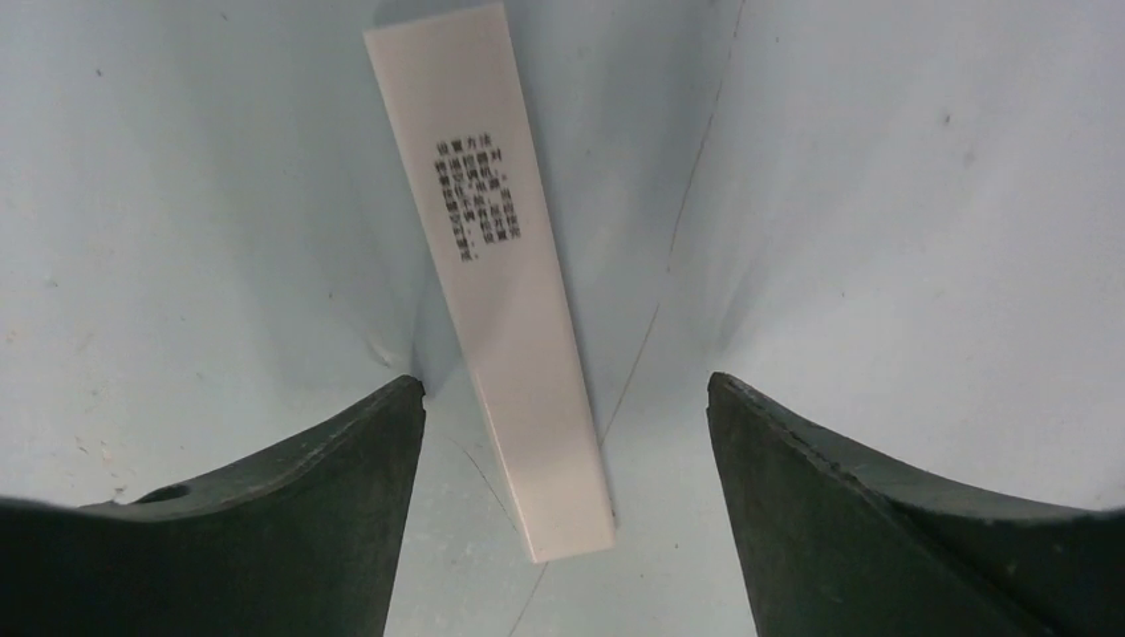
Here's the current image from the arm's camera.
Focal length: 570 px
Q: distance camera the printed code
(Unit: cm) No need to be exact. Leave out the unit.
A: 13
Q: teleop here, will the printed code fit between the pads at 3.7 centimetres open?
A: Yes.
